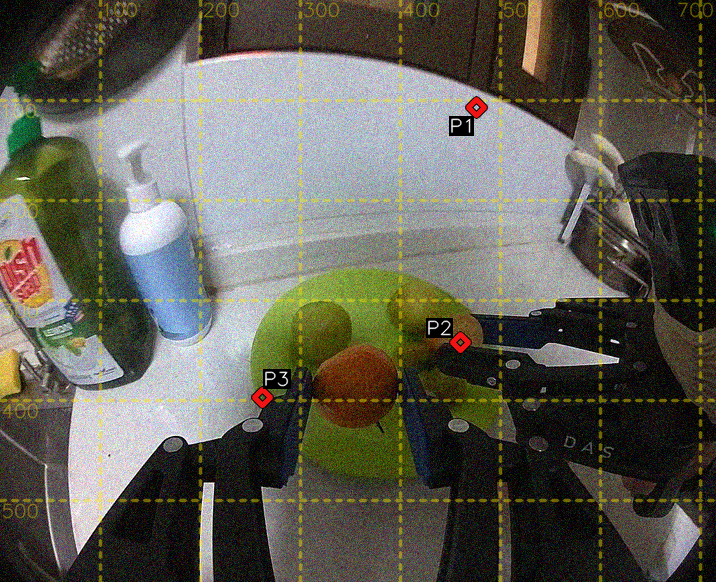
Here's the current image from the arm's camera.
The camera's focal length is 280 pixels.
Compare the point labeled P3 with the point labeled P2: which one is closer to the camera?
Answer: the point labeled P2
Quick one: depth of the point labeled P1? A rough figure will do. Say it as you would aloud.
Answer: twenty-six centimetres
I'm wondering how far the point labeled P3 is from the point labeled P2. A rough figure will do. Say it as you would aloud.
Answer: fourteen centimetres
